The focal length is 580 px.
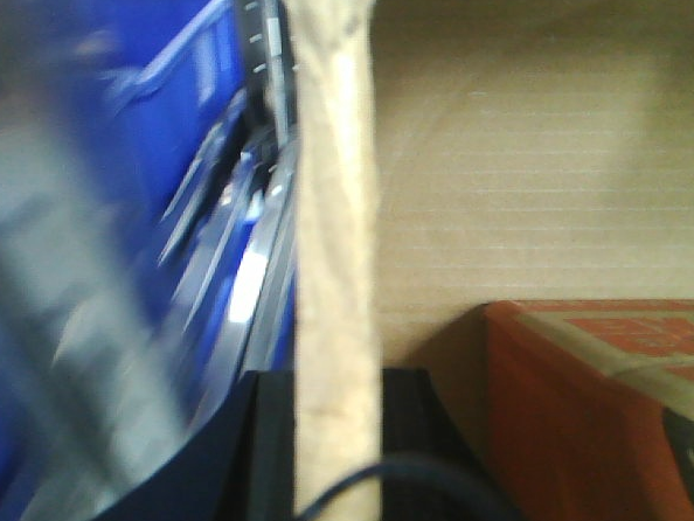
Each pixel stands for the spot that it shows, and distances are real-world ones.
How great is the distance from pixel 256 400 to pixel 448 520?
0.04 metres

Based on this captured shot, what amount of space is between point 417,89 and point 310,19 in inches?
7.71

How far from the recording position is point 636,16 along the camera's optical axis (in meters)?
0.25

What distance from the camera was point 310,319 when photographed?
0.09m

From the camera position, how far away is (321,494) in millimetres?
80

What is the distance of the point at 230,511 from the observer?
0.08 m

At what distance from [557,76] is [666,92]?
4.7 centimetres

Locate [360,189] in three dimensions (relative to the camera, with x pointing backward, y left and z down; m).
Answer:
(-0.086, -0.002, -0.011)

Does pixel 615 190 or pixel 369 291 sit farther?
pixel 615 190

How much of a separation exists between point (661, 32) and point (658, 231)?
8.6cm

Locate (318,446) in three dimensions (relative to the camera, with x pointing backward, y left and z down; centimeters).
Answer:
(-8.2, 0.4, 2.6)

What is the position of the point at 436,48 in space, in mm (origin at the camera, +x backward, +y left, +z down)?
(-259, -40, -95)

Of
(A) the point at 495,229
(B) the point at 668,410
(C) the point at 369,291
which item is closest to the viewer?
(C) the point at 369,291

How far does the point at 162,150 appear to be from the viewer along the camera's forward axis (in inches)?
22.62

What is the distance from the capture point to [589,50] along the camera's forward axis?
0.807 feet

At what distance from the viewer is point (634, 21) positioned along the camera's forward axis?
0.811ft

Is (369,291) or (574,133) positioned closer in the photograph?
(369,291)

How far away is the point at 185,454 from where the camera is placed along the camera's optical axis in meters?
0.09

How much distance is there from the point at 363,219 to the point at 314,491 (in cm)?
3.9

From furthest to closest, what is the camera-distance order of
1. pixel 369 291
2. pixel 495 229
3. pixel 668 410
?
pixel 495 229 > pixel 668 410 > pixel 369 291

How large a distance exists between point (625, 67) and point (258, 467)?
218mm

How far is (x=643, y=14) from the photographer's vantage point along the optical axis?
9.81 inches
